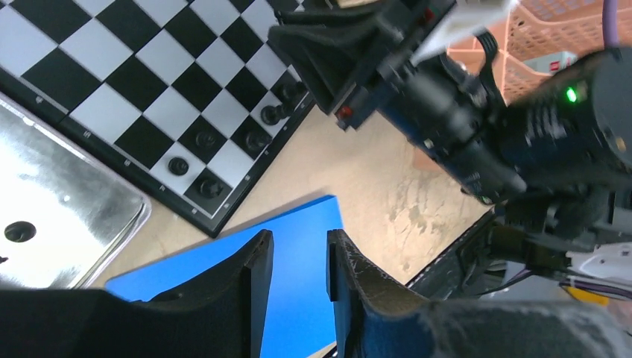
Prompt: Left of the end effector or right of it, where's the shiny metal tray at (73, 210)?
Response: left

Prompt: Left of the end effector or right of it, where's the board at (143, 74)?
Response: left

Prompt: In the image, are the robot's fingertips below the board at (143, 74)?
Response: yes

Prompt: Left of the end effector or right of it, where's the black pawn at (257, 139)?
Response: left

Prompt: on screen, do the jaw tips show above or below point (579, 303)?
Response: above

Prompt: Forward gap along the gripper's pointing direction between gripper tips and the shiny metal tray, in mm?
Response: 61

